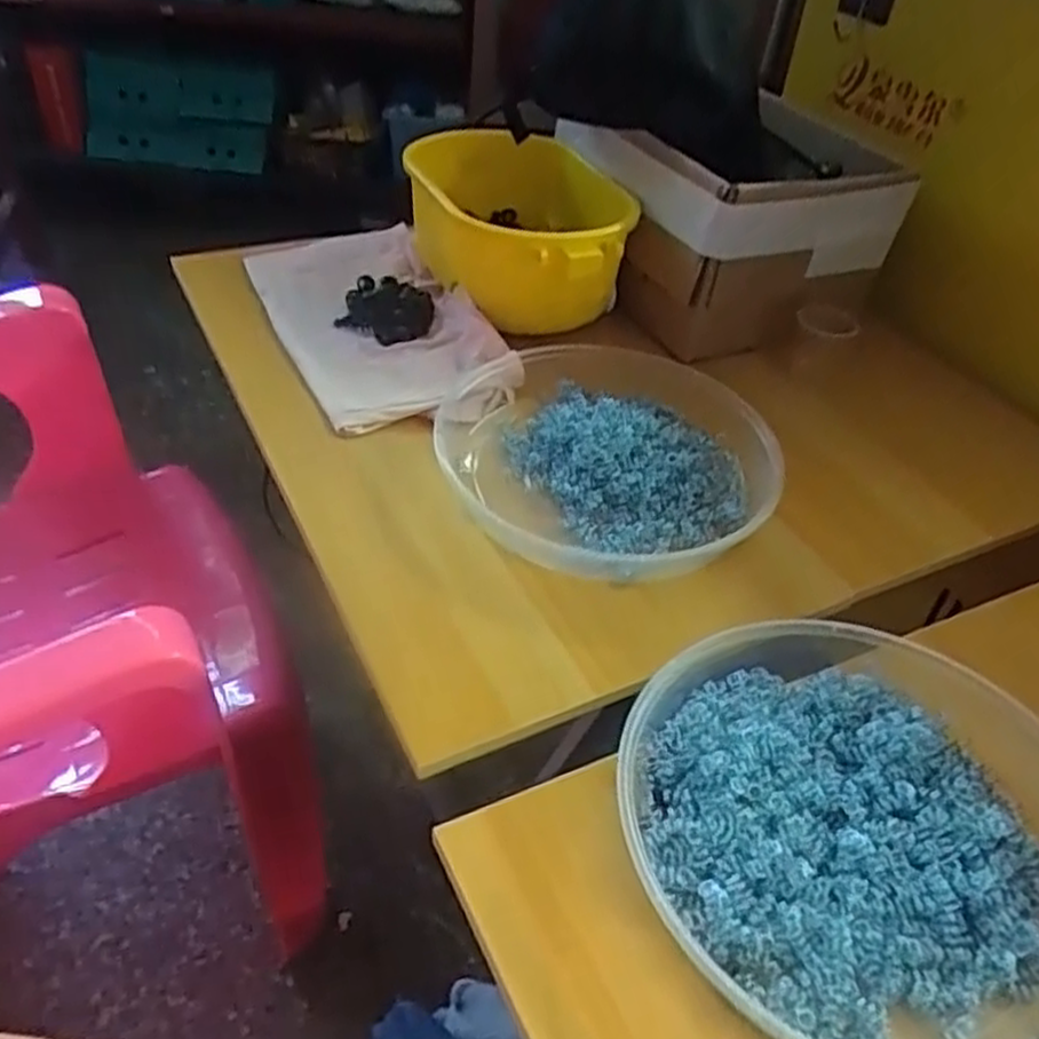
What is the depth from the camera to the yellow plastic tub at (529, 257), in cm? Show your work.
Edge pixels: (412, 216), (640, 216)
Actual size across the view: about 20.2 cm
Size in pixels = 640 - 412 = 228 px
Focal length: about 880 px
Distance = focal length * actual size / size in pixels = 880 * 20.2 / 228 = 78.0 cm
